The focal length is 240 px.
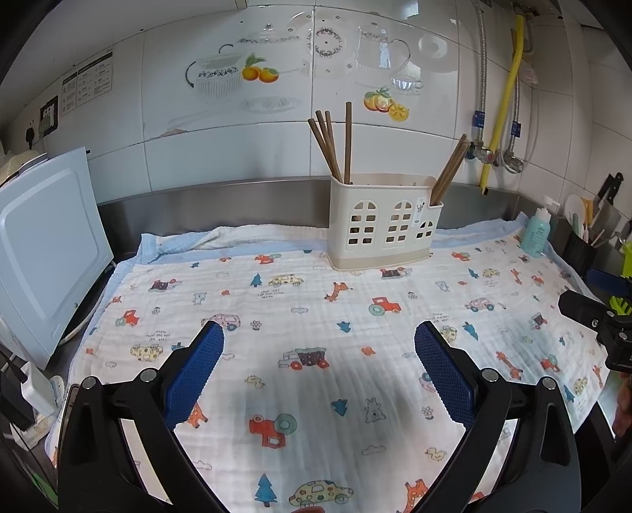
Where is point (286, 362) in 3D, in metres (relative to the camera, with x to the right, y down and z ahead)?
(-0.034, 0.115, 0.242)

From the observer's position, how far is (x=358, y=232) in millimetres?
357

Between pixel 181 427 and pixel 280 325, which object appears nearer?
pixel 181 427

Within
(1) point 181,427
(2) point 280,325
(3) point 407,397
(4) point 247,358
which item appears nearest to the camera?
(1) point 181,427

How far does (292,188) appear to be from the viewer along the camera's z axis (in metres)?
0.435

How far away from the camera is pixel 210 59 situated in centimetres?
29.4

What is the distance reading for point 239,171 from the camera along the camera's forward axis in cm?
42.5

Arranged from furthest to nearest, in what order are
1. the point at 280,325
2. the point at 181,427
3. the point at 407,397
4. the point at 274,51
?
the point at 274,51, the point at 280,325, the point at 407,397, the point at 181,427

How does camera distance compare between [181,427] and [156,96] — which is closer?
[181,427]

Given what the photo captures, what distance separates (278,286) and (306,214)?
6.85 inches

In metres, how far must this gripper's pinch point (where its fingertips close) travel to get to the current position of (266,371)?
0.144

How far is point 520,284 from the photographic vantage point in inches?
13.85

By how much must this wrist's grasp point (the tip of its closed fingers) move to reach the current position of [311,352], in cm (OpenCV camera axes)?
(-0.7, 7.3, 12.6)

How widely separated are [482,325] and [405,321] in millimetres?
123

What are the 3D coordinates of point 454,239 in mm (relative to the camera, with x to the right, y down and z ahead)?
(309, -36, 494)

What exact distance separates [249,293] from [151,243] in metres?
0.257

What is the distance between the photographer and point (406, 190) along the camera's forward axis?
32.7 centimetres

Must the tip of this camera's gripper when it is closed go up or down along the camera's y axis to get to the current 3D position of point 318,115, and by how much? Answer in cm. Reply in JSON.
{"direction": "up", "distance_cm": 22.0}

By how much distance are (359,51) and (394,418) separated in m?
0.556

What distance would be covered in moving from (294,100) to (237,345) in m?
0.401

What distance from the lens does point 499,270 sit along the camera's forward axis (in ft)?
1.284

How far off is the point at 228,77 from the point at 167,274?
1.180 ft

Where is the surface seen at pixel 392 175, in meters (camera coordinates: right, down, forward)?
(0.124, -0.134, 0.380)

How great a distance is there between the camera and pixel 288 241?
44.8 cm

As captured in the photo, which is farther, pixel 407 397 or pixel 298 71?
pixel 298 71

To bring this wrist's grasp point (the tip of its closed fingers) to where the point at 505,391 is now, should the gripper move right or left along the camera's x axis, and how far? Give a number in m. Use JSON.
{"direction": "right", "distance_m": 0.062}

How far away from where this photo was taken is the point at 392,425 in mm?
179
